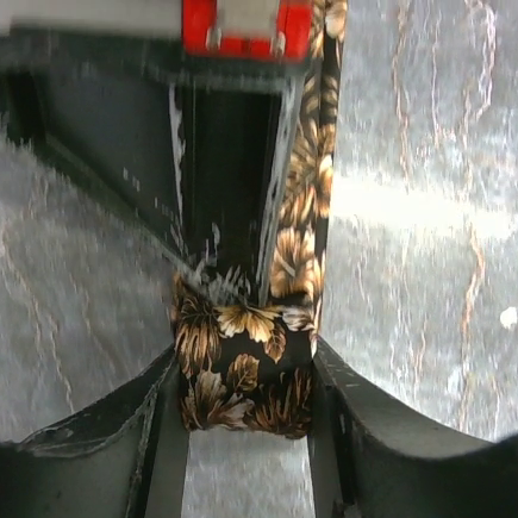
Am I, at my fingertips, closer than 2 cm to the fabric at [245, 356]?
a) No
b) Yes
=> a)
